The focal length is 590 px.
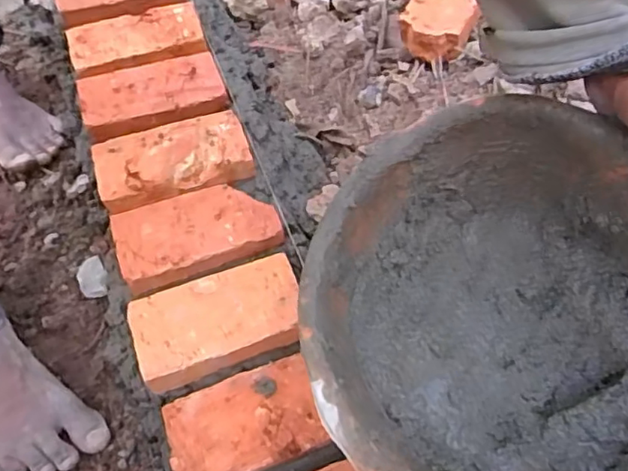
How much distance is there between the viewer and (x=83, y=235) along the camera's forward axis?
0.676 m

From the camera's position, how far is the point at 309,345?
0.364 m

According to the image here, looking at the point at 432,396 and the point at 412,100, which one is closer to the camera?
the point at 432,396

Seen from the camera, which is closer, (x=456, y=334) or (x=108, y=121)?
(x=456, y=334)

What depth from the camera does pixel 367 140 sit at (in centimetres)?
69.0

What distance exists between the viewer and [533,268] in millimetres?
458

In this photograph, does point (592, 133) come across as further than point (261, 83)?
No

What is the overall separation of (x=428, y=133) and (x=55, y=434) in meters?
0.426

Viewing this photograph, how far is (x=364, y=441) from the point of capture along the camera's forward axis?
0.328 metres

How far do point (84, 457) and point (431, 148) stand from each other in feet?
1.380

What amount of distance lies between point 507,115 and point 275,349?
29.1cm

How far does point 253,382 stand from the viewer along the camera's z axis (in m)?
0.511

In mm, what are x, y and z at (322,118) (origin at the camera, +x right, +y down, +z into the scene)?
(12, -151, 766)

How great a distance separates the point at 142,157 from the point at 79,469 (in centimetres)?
30.6

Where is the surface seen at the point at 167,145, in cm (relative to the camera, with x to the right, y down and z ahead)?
(-15.3, -9.4, 64.1)

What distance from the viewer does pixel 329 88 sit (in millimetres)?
782

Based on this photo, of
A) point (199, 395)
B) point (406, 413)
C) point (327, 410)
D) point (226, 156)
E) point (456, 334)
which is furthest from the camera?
point (226, 156)

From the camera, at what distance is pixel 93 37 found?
732mm

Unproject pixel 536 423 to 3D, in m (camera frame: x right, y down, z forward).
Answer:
(0.153, 0.129, 0.395)

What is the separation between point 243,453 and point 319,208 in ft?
0.899

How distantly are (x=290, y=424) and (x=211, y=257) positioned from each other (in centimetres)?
17.9

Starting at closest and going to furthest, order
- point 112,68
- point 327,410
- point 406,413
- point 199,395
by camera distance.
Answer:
point 327,410
point 406,413
point 199,395
point 112,68

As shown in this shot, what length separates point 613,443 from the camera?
1.204 ft
